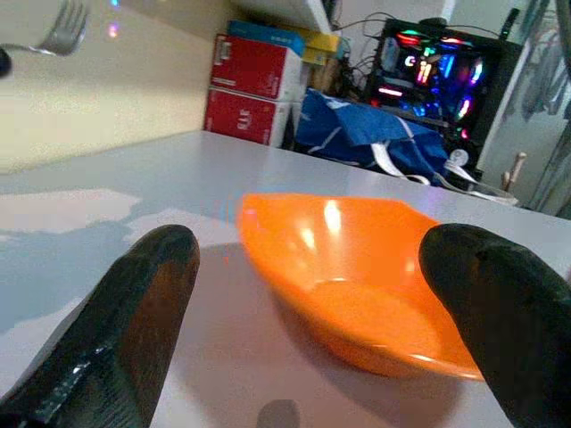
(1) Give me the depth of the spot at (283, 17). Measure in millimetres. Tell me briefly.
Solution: The camera is separated from the spot at (283, 17) by 810 millimetres.
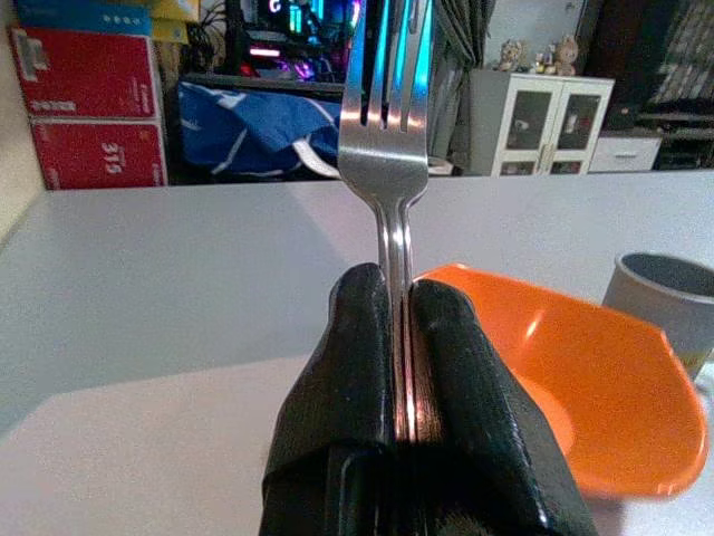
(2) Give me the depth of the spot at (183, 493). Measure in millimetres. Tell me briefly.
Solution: The camera is separated from the spot at (183, 493) by 228 millimetres.
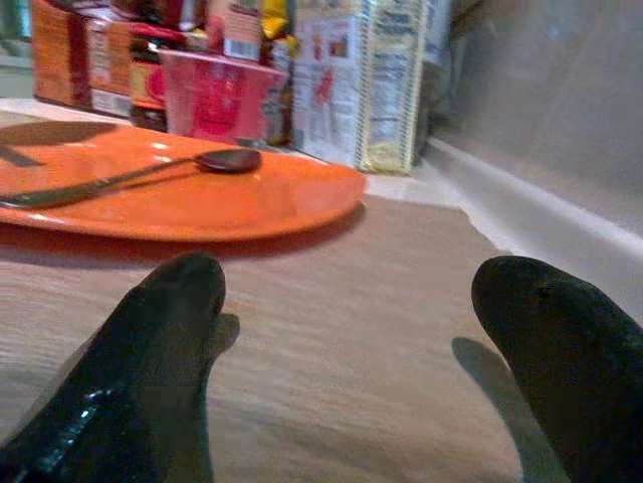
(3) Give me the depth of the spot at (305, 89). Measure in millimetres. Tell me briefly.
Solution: The camera is separated from the spot at (305, 89) by 445 millimetres.
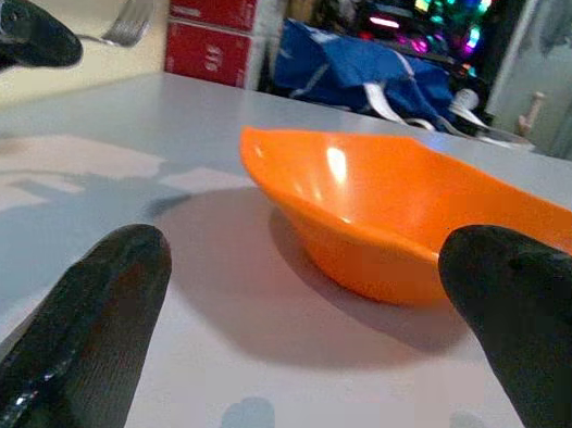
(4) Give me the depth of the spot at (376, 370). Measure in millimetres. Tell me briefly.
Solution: The camera is separated from the spot at (376, 370) by 189 millimetres.
